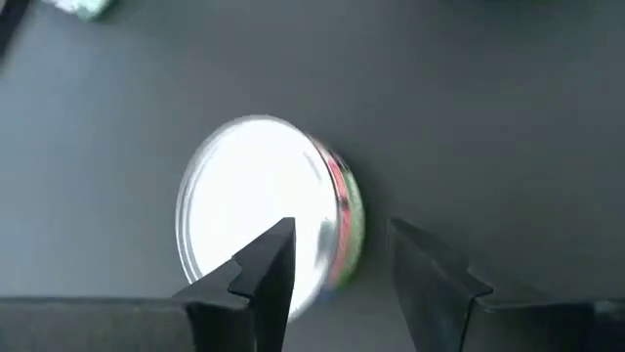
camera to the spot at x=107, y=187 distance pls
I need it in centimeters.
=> 24.7
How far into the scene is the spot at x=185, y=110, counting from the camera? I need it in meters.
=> 0.214
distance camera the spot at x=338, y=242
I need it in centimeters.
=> 12.2
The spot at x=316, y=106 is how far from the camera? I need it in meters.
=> 0.164
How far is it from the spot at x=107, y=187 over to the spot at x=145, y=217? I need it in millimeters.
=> 56
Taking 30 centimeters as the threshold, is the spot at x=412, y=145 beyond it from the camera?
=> no
